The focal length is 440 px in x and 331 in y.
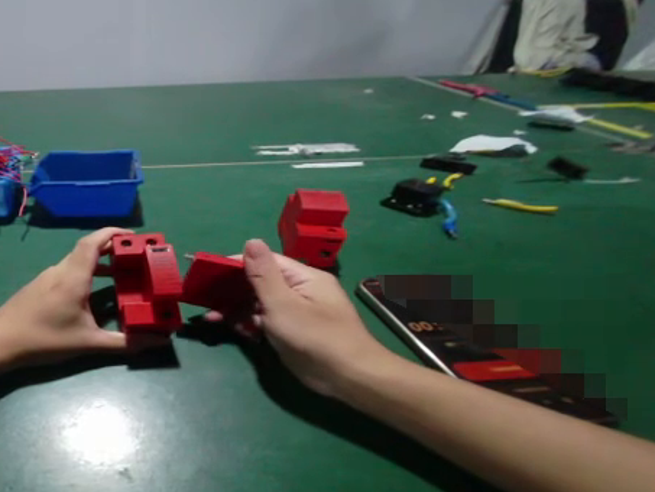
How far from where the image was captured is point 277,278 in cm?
30.2

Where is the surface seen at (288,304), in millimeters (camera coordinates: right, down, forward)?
(-19, 45, 286)

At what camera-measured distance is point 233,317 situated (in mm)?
322

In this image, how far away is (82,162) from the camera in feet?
1.56

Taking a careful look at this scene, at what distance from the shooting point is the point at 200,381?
292 millimetres

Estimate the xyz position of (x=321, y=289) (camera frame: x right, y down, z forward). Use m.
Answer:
(-0.002, 0.035, 0.304)

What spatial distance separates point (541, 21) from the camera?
2.26 metres

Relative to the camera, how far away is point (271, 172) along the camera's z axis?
65.8 centimetres

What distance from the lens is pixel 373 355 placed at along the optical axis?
0.914ft

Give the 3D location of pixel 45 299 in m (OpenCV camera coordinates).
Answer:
(-0.163, 0.044, 0.244)

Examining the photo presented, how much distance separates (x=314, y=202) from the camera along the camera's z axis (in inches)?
17.07

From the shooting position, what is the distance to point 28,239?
38.3cm
